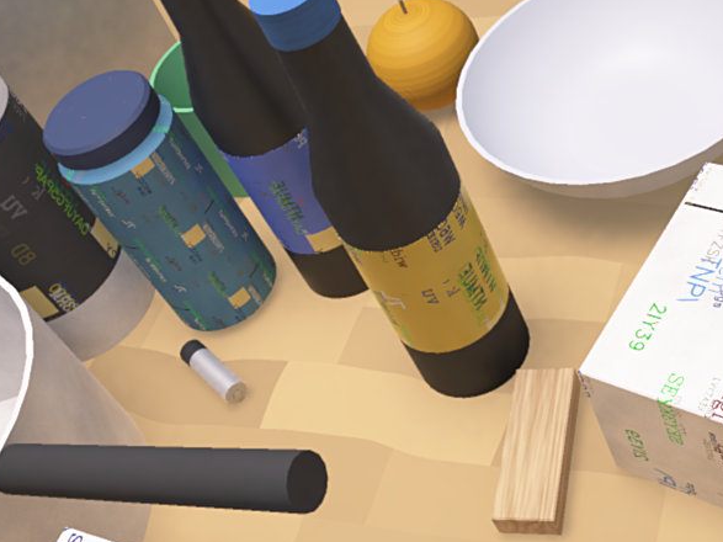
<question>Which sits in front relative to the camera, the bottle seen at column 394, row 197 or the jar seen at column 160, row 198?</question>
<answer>The bottle.</answer>
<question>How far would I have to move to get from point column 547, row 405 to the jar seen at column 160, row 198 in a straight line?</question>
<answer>8.6 inches.</answer>
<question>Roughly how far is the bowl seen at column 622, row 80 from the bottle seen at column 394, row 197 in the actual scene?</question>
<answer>10.0 inches.</answer>
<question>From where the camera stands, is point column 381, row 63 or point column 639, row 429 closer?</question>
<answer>Point column 639, row 429.</answer>
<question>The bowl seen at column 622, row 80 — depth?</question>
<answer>25.4 inches.</answer>
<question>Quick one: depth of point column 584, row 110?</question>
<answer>25.3 inches.</answer>
